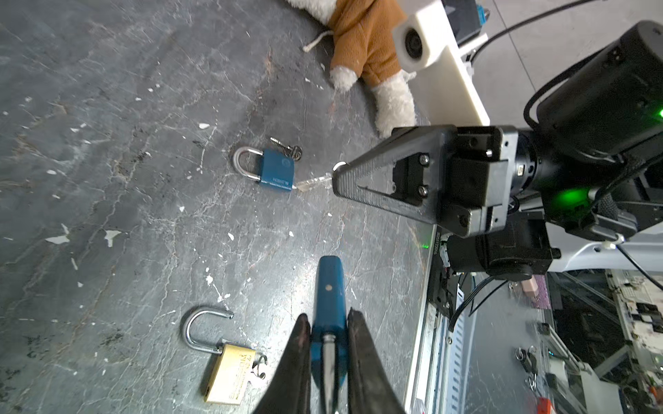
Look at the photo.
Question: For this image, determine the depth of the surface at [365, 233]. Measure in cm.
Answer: Around 32.1 cm.

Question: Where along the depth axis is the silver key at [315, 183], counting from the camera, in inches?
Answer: Around 11.3 in.

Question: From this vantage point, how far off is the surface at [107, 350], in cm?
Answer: Around 15.0 cm.

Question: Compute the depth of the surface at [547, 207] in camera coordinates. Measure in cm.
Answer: Around 21.1 cm.

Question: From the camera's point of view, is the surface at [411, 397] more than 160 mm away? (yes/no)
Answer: Yes.

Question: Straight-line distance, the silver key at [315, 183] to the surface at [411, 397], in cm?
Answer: Around 28.5 cm.

